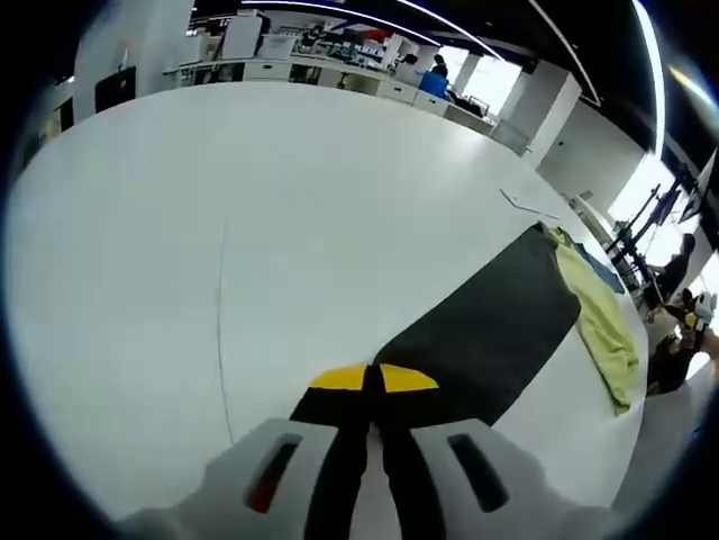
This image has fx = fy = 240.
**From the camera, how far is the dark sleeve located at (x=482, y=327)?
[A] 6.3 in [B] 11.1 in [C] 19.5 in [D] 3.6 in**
A

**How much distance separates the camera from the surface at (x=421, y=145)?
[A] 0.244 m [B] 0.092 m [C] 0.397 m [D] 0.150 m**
C

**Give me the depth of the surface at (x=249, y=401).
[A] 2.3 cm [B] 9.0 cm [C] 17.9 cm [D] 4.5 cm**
B

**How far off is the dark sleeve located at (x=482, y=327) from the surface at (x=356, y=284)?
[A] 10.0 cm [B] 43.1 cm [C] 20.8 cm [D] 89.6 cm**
A

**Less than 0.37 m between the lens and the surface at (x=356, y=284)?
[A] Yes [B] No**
A

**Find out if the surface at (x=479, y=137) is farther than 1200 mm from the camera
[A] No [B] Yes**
A

